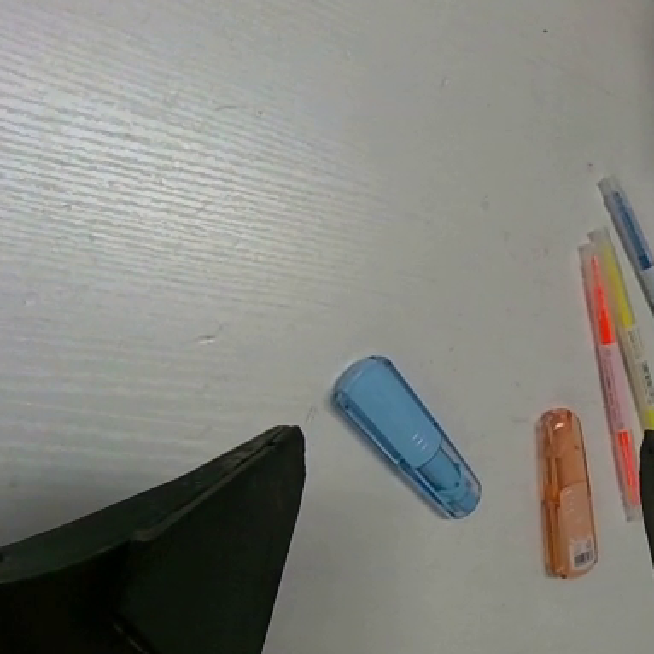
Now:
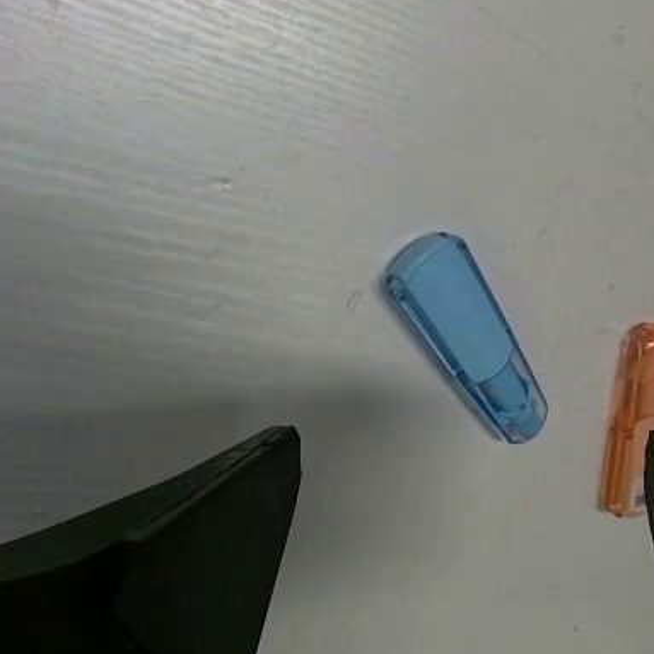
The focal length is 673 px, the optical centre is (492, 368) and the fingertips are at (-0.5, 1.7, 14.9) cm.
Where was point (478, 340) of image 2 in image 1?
[412, 433]
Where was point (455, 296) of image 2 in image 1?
[387, 400]
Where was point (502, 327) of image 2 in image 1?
[430, 421]
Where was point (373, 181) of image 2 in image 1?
[316, 326]
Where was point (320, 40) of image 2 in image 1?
[267, 236]
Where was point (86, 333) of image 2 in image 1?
[113, 458]
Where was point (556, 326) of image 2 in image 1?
[476, 420]
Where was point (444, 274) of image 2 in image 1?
[377, 385]
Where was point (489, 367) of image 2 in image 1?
[424, 454]
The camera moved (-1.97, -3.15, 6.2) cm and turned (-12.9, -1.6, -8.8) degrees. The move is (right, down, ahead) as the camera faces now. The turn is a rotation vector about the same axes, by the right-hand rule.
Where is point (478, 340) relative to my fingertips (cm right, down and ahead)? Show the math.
In image 1: (412, 433)
Lens distortion: small
Corrected for the turn = (412, 433) rotated by (12.9, 1.6, 8.8) degrees = (433, 270)
Disparity in y = 270 - 340 = -70 px
Pixels from centre = 270 - 368 = -98 px
Depth = (focal length * move down - pixels from centre * move ahead) / disparity = (673 * (-3.15) - (-98) * 6.2) / (-70) = (-2119.95 - (-607.6)) / (-70) = -1512.35 / (-70) = 21.6 cm
Right of the camera = (x - centre x) * depth / focal length = (478 - 492) * 21.6 / 673 = -0.4 cm
Down from the camera = (y - centre y) * depth / focal length = (340 - 368) * 21.6 / 673 = -0.9 cm
Offset = (right, down, depth) - fingertips = (-0.4, -0.9, 21.6) - (-0.5, 1.7, 14.9) = (0.1, -2.6, 6.7) cm
Would closing now pinch that exact spot? no
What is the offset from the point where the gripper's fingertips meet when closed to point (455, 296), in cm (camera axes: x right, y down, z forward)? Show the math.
In image 1: (387, 400)
Lens distortion: small
Corrected for the turn = (387, 400) rotated by (12.9, 1.6, 8.8) degrees = (413, 233)
Disparity in y = 233 - 296 = -63 px
Pixels from centre = 233 - 368 = -135 px
Depth = (focal length * move down - pixels from centre * move ahead) / disparity = (673 * (-3.15) - (-135) * 6.2) / (-63) = (-2119.95 - (-837)) / (-63) = -1282.95 / (-63) = 20.4 cm
Right of the camera = (x - centre x) * depth / focal length = (455 - 492) * 20.4 / 673 = -1.1 cm
Down from the camera = (y - centre y) * depth / focal length = (296 - 368) * 20.4 / 673 = -2.2 cm
Offset = (right, down, depth) - fingertips = (-1.1, -2.2, 20.4) - (-0.5, 1.7, 14.9) = (-0.6, -3.9, 5.5) cm
Would closing now pinch that exact spot? no
